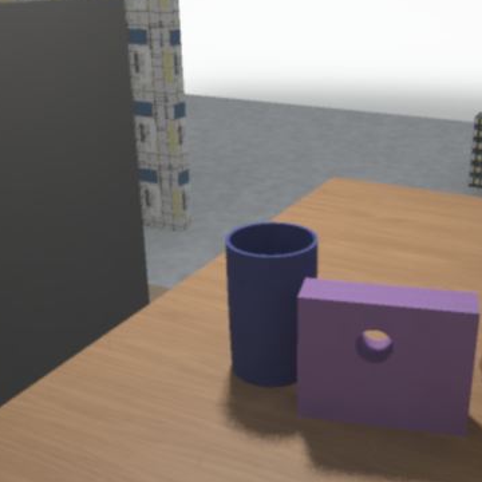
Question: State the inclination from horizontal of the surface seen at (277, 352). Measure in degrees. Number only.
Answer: 89

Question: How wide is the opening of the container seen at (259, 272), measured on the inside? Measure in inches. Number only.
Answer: 2.1

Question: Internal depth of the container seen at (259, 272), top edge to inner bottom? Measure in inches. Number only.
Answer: 3.4

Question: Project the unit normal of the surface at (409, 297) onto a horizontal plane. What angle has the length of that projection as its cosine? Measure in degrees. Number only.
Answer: 90

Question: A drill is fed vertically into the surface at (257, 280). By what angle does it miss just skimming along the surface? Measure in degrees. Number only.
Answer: 0

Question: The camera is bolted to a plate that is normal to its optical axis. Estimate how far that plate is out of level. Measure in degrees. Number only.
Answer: 68

